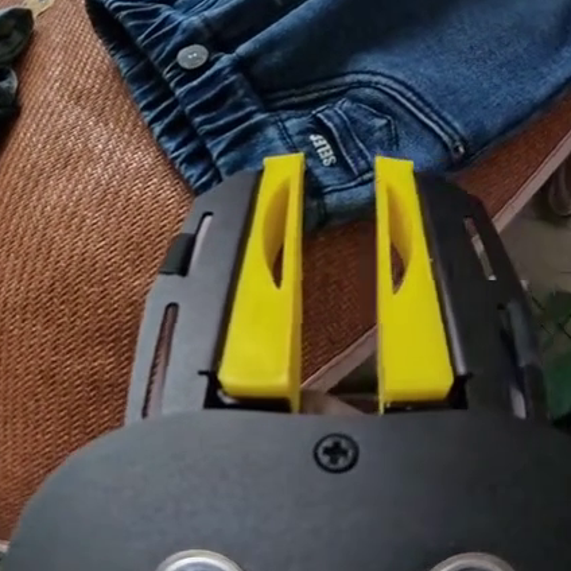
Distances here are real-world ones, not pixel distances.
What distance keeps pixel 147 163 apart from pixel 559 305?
98.5 centimetres

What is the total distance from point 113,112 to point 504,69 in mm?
362

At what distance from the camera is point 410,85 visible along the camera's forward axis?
24.9 cm

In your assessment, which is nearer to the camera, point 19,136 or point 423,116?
point 423,116

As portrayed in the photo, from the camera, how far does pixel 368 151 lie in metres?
0.25

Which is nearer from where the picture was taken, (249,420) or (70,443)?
(249,420)

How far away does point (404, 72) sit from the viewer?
0.838 ft

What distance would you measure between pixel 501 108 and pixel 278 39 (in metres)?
0.19

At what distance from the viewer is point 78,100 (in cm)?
31.6

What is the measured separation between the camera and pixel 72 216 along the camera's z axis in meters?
0.29

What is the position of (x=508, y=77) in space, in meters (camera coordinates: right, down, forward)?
(0.194, -0.170, 0.253)

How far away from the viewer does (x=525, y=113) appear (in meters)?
0.25

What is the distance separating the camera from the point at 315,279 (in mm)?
269

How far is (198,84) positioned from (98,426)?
271mm

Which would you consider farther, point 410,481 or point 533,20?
point 533,20

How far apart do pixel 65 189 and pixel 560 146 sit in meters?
0.45

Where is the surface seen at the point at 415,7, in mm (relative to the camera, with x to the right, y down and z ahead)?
(115, -246, 261)

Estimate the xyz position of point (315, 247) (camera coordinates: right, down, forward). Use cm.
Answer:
(2.1, -2.7, 26.7)

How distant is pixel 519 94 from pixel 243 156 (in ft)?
0.77

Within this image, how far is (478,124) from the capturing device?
246mm

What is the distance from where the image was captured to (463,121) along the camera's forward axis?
0.24 meters

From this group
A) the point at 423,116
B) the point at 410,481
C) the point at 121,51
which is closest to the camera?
the point at 410,481

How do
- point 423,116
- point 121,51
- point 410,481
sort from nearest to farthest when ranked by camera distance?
point 410,481
point 423,116
point 121,51
